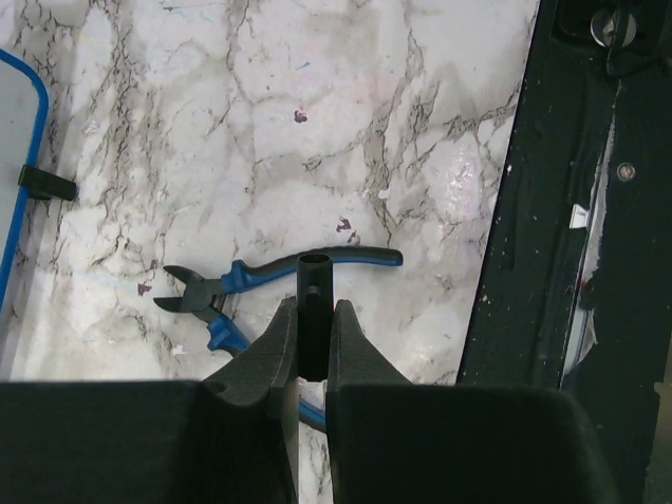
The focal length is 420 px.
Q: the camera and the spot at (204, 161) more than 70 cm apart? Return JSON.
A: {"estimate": false}
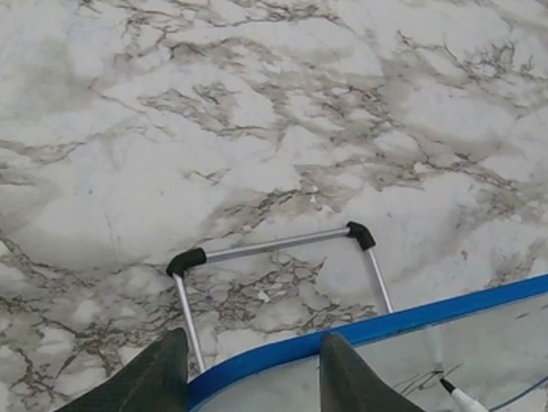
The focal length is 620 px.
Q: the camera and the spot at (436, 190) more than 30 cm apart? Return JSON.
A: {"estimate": true}
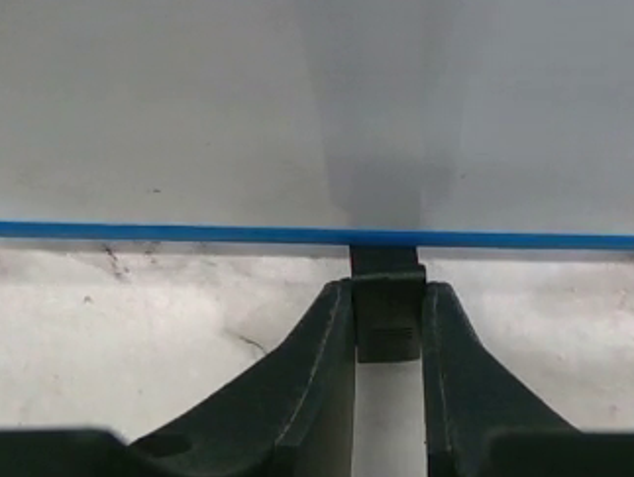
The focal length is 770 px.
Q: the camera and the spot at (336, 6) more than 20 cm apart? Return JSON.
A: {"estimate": false}
